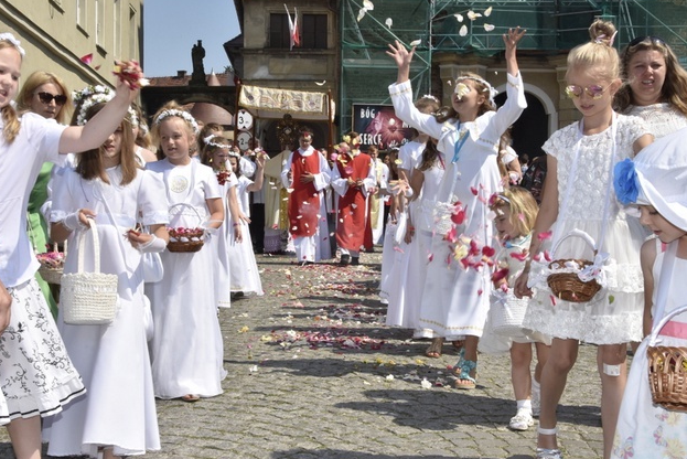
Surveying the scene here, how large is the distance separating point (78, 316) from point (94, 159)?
37.5 inches

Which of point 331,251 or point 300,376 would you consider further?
point 331,251

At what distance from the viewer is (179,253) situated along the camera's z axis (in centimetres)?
682

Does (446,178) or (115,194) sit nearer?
(115,194)

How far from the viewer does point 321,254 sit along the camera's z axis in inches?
779

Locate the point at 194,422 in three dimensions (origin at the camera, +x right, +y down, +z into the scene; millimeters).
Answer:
(-923, 1193, 5930)

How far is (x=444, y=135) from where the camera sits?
7.47 meters

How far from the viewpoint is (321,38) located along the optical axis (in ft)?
116

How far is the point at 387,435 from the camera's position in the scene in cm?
557

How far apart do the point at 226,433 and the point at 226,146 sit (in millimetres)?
5155

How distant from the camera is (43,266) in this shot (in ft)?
18.0

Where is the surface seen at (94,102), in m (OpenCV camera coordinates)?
(-1.37, -0.70, 5.25)

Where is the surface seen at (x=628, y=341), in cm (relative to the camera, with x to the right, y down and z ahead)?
(130, 51, 439)

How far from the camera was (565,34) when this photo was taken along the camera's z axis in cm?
3146

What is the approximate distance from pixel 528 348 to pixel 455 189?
73.8 inches

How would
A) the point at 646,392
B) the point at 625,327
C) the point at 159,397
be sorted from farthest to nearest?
the point at 159,397
the point at 625,327
the point at 646,392

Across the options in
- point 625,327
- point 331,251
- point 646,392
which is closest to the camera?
point 646,392

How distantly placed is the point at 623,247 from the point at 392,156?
11344 millimetres

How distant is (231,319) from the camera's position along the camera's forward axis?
10.9m

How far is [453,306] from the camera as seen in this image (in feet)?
23.8

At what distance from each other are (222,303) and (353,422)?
15.1 ft

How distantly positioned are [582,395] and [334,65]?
29208mm

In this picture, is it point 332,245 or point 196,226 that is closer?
point 196,226
